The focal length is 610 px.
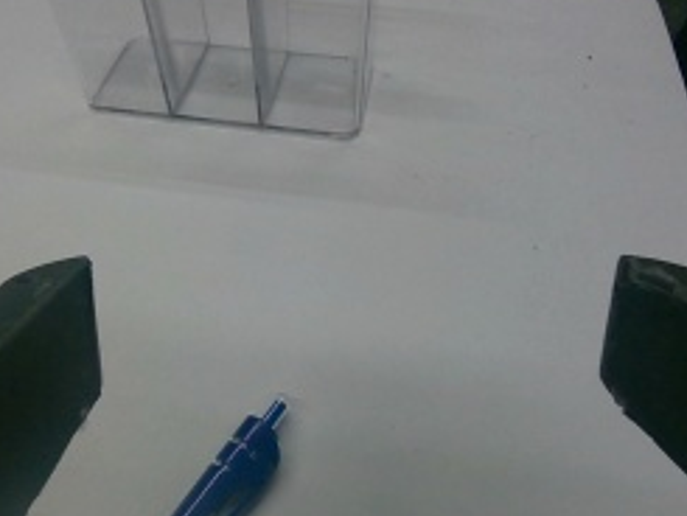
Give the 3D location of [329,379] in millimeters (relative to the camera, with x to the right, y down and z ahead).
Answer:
(-5, 39, 196)

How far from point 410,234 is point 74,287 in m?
0.164

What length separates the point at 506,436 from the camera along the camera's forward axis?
0.187 meters

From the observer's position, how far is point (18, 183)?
0.799ft

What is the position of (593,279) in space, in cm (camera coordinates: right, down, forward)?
(8.8, 0.7, 22.5)

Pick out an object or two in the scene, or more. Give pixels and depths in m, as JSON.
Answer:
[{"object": "holder", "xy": [234, 51], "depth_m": 0.240}, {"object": "blue pen", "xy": [220, 503], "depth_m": 0.165}]

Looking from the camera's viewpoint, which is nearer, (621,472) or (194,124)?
(621,472)

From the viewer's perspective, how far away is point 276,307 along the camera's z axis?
211 millimetres

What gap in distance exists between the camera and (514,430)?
0.619ft

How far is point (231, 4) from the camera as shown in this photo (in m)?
0.224

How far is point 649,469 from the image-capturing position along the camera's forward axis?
7.23 inches

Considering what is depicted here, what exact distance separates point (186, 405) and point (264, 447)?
0.031m

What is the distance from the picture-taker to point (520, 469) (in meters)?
0.181

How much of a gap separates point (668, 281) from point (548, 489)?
11.2cm

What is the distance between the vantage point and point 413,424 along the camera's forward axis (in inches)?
7.41

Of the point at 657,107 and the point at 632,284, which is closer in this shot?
the point at 632,284

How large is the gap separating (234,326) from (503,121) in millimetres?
153

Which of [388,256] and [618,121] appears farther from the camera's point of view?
[618,121]
